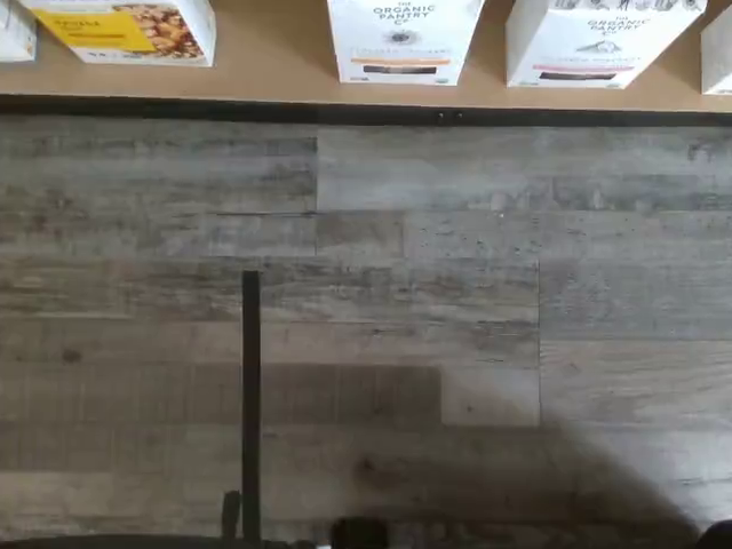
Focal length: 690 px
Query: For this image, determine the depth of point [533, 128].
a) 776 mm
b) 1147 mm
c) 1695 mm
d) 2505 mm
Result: a)
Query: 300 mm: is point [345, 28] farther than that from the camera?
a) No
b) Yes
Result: b)
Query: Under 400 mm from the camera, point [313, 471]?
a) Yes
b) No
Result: b)
